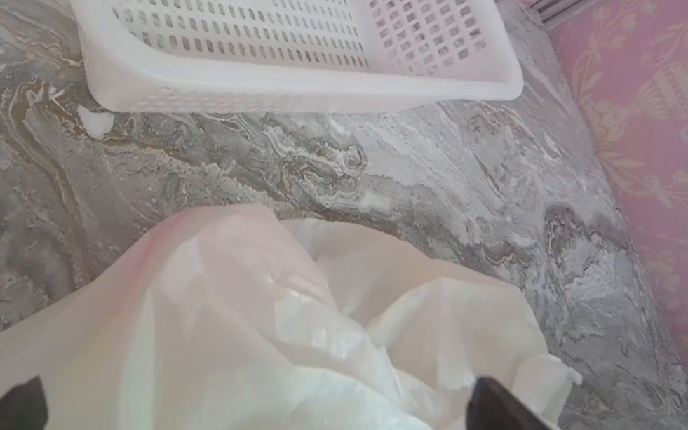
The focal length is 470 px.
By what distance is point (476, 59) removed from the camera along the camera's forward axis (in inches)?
15.85

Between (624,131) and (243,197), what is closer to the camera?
(243,197)

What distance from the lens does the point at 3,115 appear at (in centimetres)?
21.1

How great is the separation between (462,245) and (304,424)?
33.0 centimetres

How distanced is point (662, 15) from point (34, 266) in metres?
0.887

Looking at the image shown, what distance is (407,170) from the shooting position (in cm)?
43.8

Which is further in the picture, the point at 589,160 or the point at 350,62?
the point at 589,160

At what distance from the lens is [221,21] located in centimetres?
32.6

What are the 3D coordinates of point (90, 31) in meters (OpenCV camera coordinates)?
(-0.090, -0.060, 0.148)

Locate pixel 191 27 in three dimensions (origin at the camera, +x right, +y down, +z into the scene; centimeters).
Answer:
(-10.7, -12.3, 30.5)

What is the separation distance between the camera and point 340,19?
428mm

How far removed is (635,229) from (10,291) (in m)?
0.832

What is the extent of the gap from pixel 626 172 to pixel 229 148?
70.6cm

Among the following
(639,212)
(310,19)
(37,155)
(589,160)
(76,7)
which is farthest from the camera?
(639,212)

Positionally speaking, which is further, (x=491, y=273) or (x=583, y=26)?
(x=583, y=26)

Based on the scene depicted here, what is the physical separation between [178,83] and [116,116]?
0.110m

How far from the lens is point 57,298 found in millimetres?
214

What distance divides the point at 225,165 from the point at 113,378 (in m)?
0.185

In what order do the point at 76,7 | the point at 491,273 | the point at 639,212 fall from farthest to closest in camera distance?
the point at 639,212
the point at 491,273
the point at 76,7

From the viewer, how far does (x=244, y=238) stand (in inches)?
6.66

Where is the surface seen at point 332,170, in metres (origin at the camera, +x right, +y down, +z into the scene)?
(-0.011, -0.034, 0.371)

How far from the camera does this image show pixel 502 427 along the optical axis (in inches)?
3.70

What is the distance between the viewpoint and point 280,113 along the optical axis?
34.4 cm
